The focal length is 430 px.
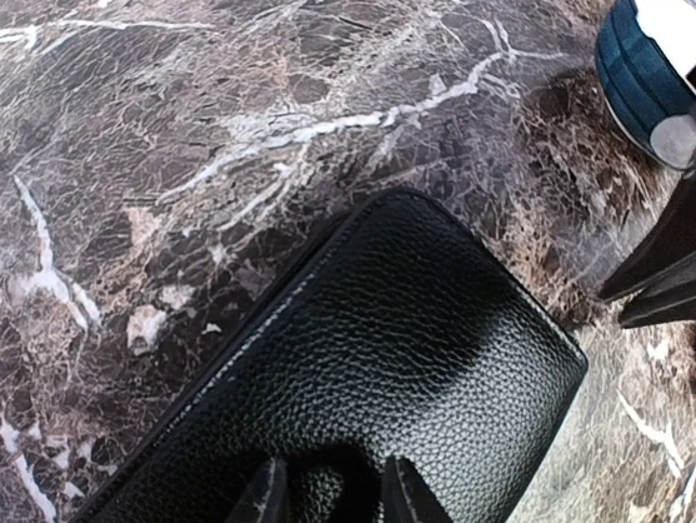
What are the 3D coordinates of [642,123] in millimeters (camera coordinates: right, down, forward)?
(145, -66, 169)

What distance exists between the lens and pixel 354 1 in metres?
0.187

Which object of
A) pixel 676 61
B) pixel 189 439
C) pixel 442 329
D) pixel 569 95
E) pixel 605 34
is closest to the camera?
pixel 189 439

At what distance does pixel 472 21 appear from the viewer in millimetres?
201

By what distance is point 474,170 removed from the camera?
0.171 m

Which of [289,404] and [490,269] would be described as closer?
[289,404]

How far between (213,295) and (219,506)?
0.068 meters

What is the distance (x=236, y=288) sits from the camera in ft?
0.455

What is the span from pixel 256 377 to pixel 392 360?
3.6 cm

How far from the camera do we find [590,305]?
16.7 cm

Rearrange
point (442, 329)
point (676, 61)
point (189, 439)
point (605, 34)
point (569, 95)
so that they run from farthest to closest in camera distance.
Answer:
point (569, 95)
point (605, 34)
point (676, 61)
point (442, 329)
point (189, 439)

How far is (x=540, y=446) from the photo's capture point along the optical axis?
0.121m

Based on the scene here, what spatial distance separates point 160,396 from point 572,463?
0.158m

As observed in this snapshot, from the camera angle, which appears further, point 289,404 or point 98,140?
point 98,140

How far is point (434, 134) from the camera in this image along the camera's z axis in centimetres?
17.2

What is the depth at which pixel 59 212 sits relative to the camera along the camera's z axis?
0.132 m

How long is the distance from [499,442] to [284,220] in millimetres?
102

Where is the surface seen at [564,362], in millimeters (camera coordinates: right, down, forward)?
(72, 34, 129)

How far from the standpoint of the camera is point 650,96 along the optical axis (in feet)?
0.512

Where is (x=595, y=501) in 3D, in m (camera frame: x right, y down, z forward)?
(0.107, 0.102, 0.143)

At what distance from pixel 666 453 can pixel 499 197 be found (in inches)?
6.04

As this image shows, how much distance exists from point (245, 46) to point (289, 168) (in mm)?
64

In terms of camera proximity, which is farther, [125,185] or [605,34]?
[605,34]
